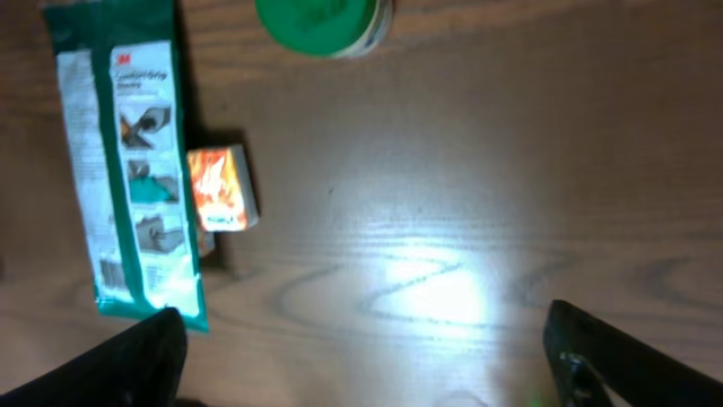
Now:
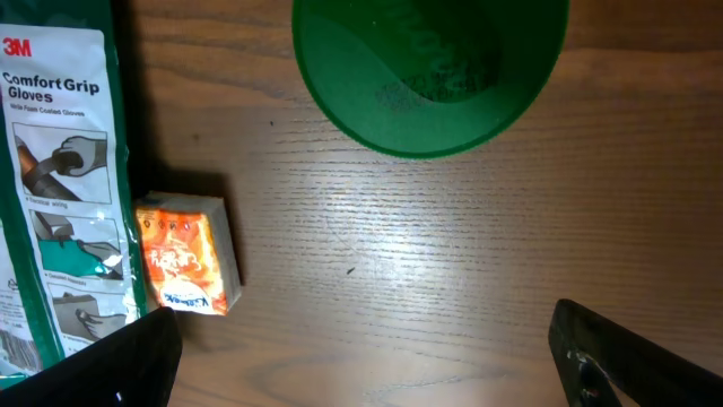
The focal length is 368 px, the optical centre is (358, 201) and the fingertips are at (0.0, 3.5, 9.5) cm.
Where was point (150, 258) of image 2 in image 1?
[196, 188]
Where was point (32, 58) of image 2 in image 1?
[130, 64]
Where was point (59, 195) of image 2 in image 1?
[142, 146]
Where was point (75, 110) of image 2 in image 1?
[152, 91]
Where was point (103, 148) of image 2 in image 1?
[168, 112]
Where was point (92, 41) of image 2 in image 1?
[163, 48]
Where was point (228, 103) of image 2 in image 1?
[242, 79]
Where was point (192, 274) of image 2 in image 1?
[222, 198]
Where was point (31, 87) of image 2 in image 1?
[128, 81]
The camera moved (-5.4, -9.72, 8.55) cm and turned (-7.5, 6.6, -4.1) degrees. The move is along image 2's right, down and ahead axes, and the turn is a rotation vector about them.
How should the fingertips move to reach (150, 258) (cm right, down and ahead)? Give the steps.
In image 1: (196, 188)
Lens distortion: small
Without the rotation = (196, 188) rotated by (7.5, -6.6, 4.1) degrees = (143, 123)
Parallax in y = 123 - 258 = -135 px
Pixels from centre = 123 - 201 = -78 px
Depth = (focal length × move down - pixels from centre × move ahead) / parallax = (368 × (-9.72) - (-78) × 8.55) / (-135) = (-3576.96 - (-666.9)) / (-135) = -2910.06 / (-135) = 21.6 cm
Right of the camera = (x - centre x) × depth / focal length = (150 - 358) × 21.6 / 368 = -12.2 cm
Down from the camera = (y - centre y) × depth / focal length = (258 - 201) × 21.6 / 368 = 3.3 cm
From the fingertips = (right, down, depth) - fingertips = (-12.2, 3.3, 21.6) - (0.0, 3.5, 9.5) = (-12.2, -0.2, 12.1) cm
Would closing now pinch that exact spot? no
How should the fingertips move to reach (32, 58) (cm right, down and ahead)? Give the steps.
In image 1: (130, 64)
Lens distortion: small
Without the rotation = (130, 64) rotated by (7.5, -6.6, 4.1) degrees = (62, -30)
Parallax in y = -30 - 58 = -88 px
Pixels from centre = -30 - 201 = -231 px
Depth = (focal length × move down - pixels from centre × move ahead) / parallax = (368 × (-9.72) - (-231) × 8.55) / (-88) = (-3576.96 - (-1975.05)) / (-88) = -1601.91 / (-88) = 18.2 cm
Right of the camera ≈ -16.3 cm
Down from the camera ≈ -7.2 cm
From the fingertips = (right, down, depth) - fingertips = (-16.3, -7.2, 18.2) - (0.0, 3.5, 9.5) = (-16.3, -10.7, 8.7) cm
Would closing now pinch that exact spot? no
